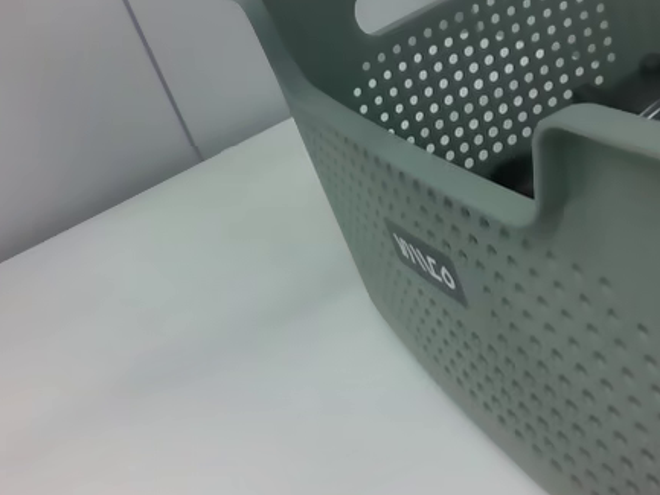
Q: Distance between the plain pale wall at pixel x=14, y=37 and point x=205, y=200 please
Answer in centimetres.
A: 18.5 cm
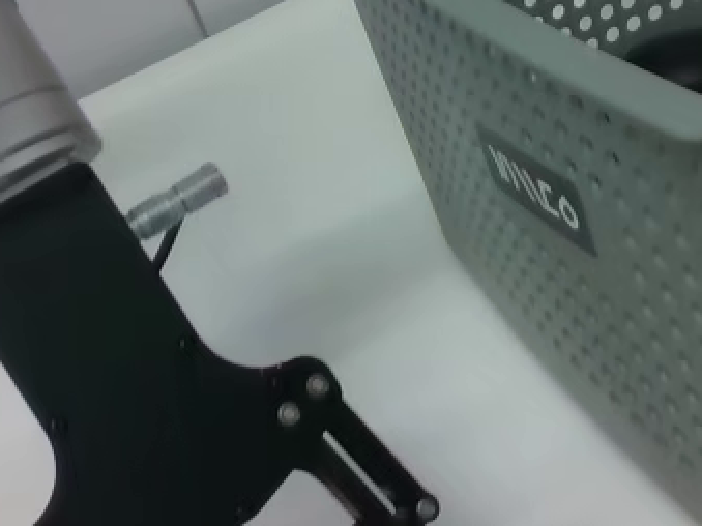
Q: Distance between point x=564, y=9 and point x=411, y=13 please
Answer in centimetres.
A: 16.7 cm
